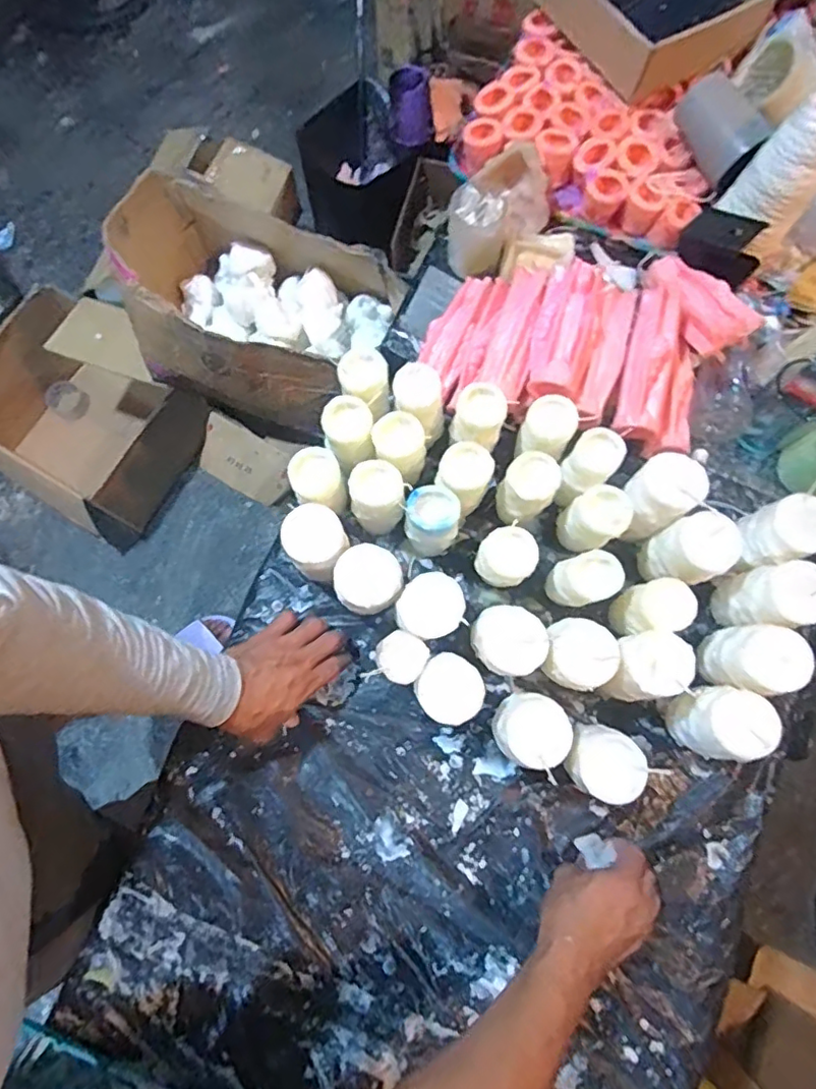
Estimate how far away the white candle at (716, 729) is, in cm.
55.4
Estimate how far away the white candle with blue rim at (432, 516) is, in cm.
61.1
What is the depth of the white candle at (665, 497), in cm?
61.2
